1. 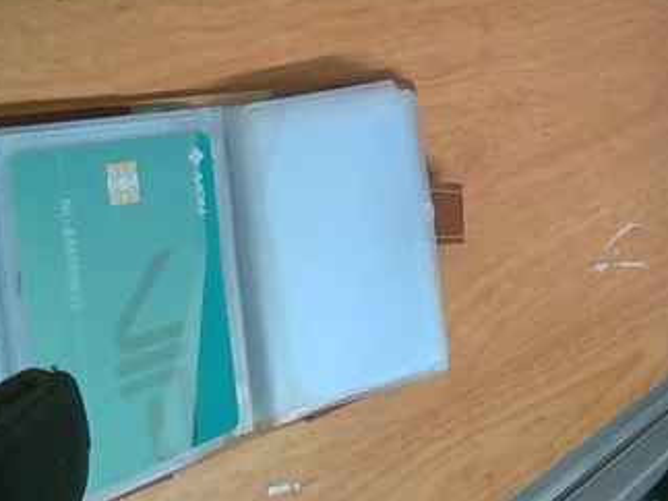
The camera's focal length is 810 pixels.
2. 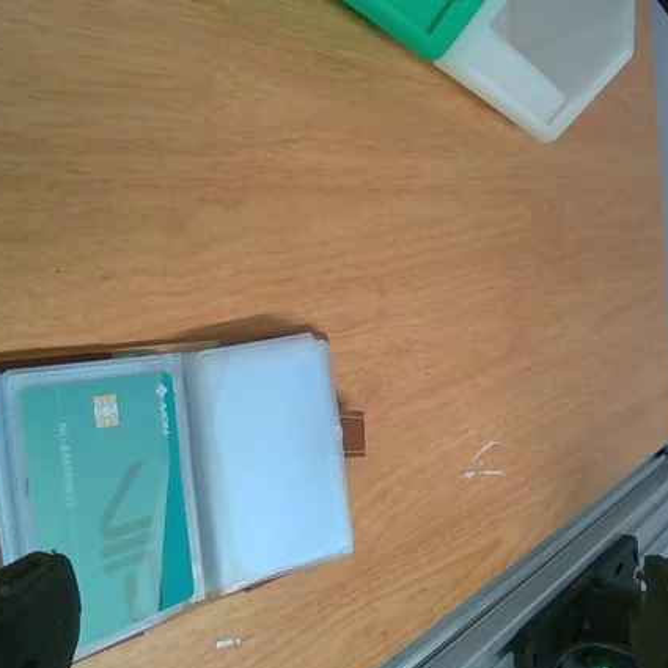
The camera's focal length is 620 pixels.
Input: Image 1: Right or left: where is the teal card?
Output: left
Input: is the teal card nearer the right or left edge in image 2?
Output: left
